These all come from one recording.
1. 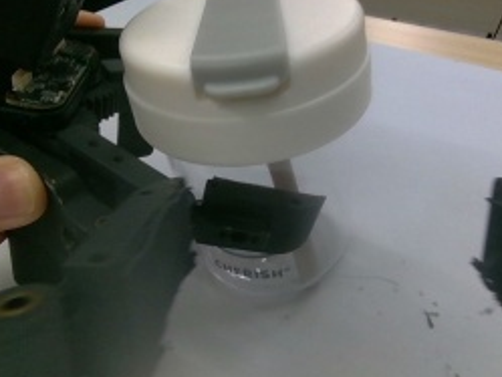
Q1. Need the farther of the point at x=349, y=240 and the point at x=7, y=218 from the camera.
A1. point at x=349, y=240

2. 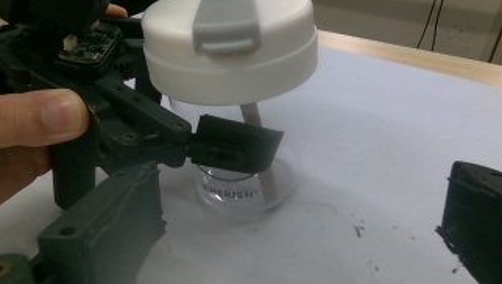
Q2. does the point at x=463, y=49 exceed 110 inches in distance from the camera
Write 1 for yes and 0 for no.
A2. 0

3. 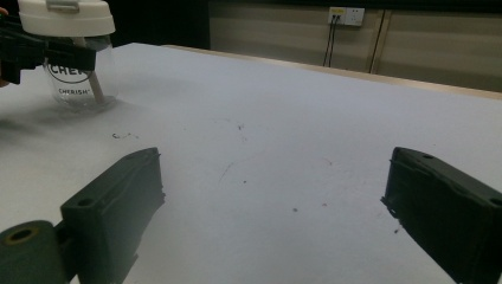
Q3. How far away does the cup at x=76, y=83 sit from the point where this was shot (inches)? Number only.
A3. 11.1

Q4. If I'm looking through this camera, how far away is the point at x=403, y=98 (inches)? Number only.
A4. 13.2

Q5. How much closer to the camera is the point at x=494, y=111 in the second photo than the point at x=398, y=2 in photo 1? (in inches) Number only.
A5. 44.0

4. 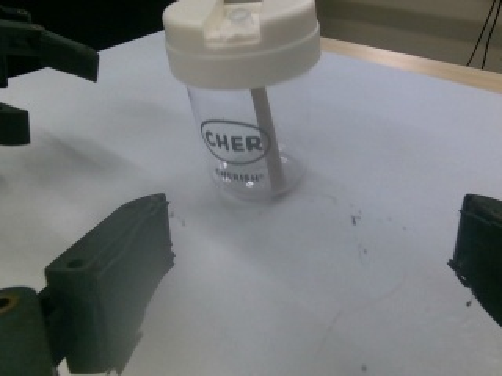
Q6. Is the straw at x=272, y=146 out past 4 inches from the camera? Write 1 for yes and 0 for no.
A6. 1

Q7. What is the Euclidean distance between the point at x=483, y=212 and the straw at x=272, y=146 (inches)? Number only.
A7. 5.1

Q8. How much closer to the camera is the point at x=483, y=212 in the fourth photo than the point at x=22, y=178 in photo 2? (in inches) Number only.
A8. 3.7

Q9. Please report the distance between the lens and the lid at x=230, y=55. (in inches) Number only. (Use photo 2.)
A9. 5.2

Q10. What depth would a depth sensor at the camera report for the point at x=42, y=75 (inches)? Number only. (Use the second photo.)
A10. 5.3

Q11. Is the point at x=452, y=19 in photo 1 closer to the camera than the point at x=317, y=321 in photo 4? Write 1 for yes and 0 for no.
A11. 0

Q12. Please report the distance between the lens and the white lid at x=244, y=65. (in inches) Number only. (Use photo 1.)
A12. 4.4

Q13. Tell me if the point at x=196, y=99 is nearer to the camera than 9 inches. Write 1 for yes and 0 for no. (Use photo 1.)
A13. 1

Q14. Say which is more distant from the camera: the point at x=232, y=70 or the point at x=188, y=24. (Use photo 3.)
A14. point at x=188, y=24

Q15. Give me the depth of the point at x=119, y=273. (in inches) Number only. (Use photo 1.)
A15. 2.6

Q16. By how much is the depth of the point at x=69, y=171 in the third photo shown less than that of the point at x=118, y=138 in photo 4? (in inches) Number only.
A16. 3.6

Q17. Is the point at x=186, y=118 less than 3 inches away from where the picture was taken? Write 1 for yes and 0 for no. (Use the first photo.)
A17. 0

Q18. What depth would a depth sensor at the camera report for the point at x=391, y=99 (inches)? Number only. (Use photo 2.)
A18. 11.6

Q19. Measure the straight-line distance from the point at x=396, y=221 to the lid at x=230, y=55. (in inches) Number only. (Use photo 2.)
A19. 5.3

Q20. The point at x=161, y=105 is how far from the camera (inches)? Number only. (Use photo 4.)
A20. 13.8

